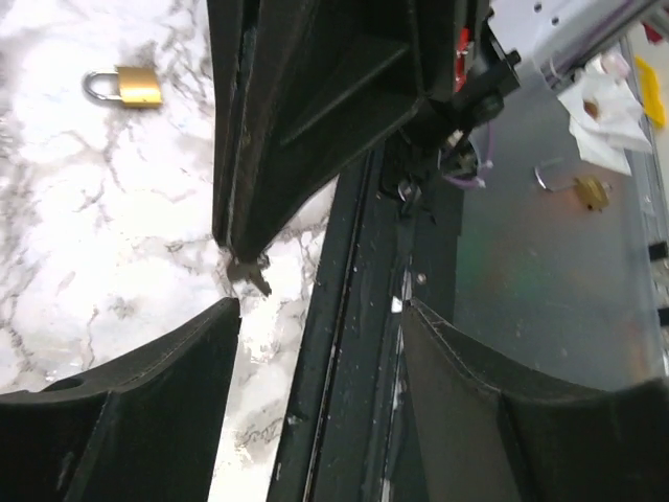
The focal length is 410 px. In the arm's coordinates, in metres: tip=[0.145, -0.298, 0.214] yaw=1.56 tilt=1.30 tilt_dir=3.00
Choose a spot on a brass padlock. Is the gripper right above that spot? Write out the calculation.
Brass padlock: at (138, 83)
Going straight down, the gripper lands at: (218, 370)
Error right in the image ≈ -0.096 m
Error up in the image ≈ 0.230 m
Image right, in the arm's axes = (cos(yaw), sin(yaw)) = (cos(1.56), sin(1.56)) = (0.011, 1.000)
Image up, in the arm's axes = (-sin(yaw), cos(yaw)) = (-1.000, 0.011)
Move = error right · image right + error up · image up = -0.096 · (0.011, 1.000) + 0.230 · (-1.000, 0.011) = (-0.231, -0.093) m
Target = tip + move = (0.145, -0.298) + (-0.231, -0.093) = (-0.086, -0.391) m
Distance to move = √((-0.231)² + (-0.093)²) = 0.249 m
Lined up (within 0.02 m)? 0.249 ≥ 0.02, so no
